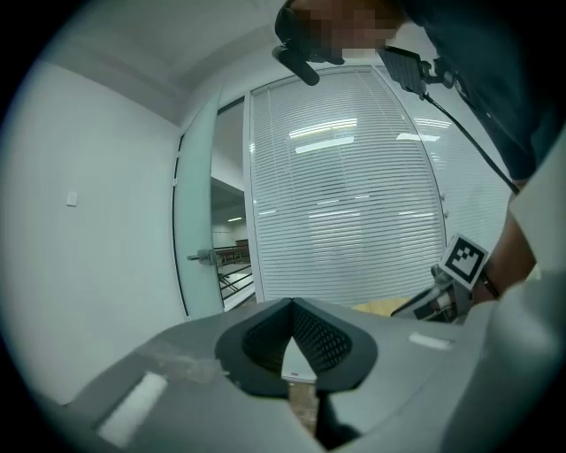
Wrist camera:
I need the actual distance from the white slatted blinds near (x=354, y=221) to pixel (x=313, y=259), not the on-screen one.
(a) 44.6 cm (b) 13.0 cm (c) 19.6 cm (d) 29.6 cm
(d)
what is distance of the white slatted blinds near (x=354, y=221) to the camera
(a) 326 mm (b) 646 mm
(b)
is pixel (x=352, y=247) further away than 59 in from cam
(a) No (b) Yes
(a)
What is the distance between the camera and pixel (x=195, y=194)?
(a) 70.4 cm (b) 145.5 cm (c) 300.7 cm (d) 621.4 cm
(a)
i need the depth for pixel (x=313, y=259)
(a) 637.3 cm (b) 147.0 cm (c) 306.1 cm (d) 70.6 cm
(d)
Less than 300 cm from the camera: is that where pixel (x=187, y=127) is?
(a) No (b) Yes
(b)
